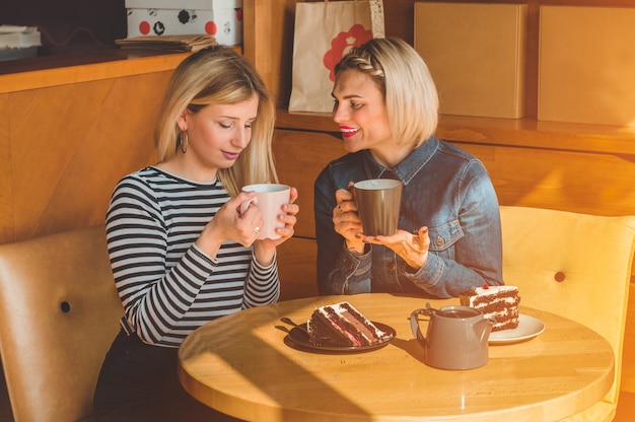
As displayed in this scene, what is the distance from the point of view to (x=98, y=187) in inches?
100

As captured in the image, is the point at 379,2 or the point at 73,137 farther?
the point at 379,2

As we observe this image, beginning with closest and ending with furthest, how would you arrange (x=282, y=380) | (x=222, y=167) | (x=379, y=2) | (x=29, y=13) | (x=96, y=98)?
(x=282, y=380) < (x=222, y=167) < (x=96, y=98) < (x=379, y=2) < (x=29, y=13)

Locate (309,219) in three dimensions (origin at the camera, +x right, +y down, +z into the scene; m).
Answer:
(-0.02, 0.03, 3.14)

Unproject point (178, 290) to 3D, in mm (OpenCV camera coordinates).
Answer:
(-260, 149, 1801)

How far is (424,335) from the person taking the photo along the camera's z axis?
1725 millimetres

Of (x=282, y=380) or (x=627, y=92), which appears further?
(x=627, y=92)

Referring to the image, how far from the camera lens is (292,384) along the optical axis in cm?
150

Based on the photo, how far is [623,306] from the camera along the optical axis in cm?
213

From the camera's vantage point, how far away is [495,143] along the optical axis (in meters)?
2.85

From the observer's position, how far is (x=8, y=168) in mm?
2191

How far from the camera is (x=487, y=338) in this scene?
155cm

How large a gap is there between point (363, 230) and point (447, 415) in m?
0.48

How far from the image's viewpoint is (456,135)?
9.46 feet

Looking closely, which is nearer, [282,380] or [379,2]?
[282,380]

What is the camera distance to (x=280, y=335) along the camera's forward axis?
5.67ft

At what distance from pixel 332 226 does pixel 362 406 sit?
840mm

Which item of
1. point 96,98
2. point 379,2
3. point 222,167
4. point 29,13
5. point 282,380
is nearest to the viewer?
point 282,380

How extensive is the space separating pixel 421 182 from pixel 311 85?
108cm

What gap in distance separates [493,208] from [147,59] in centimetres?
114

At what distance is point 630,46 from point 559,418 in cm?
162

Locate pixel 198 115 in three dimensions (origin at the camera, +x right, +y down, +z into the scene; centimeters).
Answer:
(-25, -20, 203)

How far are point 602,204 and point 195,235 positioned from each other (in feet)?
4.24
